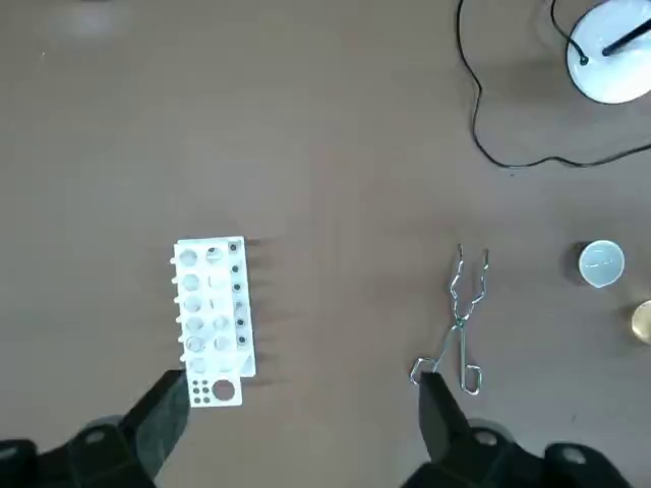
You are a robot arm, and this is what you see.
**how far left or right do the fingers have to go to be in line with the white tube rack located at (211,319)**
left: 0.150m

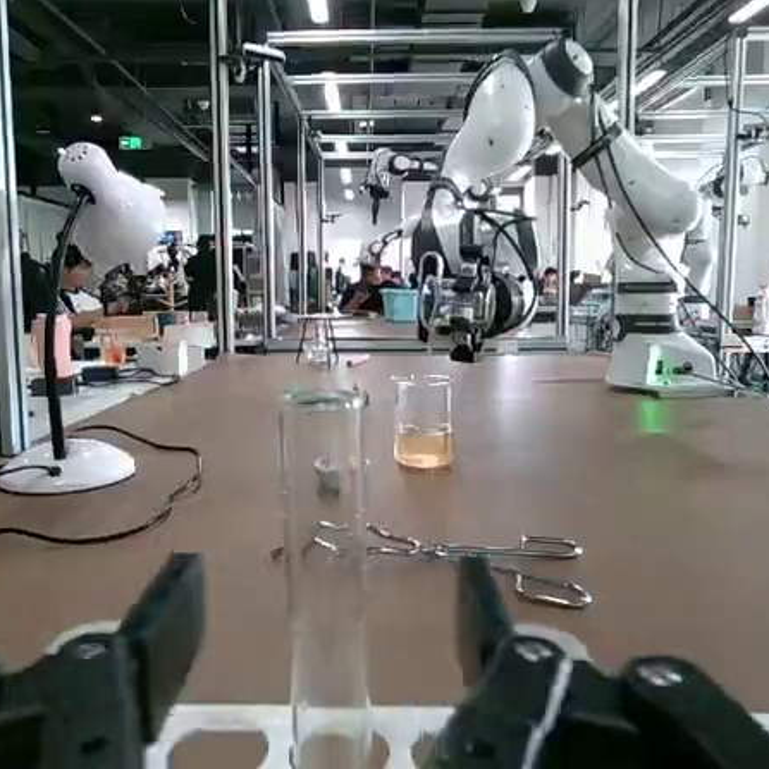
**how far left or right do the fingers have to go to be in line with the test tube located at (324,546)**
left: 0.002m

